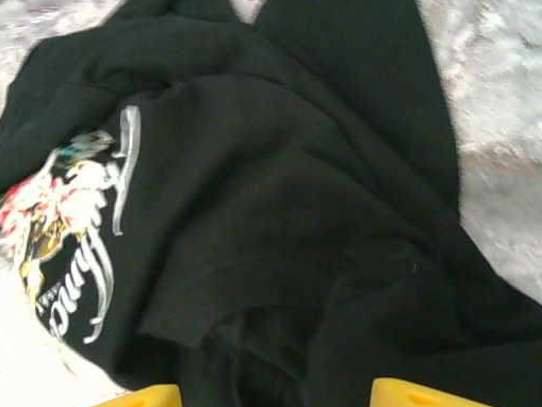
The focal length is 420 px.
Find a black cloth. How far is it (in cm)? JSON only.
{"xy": [275, 257], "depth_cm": 19.8}
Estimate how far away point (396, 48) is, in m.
0.253
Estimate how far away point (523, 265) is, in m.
0.195
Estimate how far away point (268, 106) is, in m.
0.225
